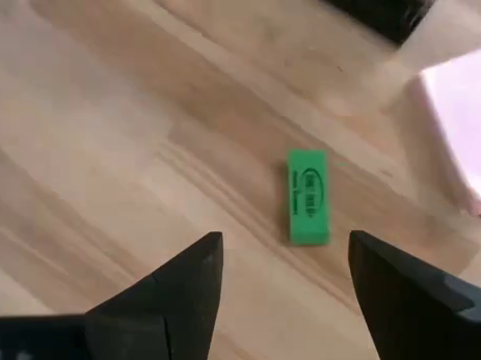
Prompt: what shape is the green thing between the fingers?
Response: It's a narrow rectangle.

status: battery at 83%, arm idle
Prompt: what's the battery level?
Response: The battery is at 83%.

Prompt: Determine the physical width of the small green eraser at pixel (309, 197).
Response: 0.8 inches.

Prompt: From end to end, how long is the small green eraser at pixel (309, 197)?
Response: 1.9 inches.

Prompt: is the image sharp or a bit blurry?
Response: It's a bit blurry, with soft edges and smeared detail.

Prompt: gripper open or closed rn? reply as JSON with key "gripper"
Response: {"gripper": "open"}

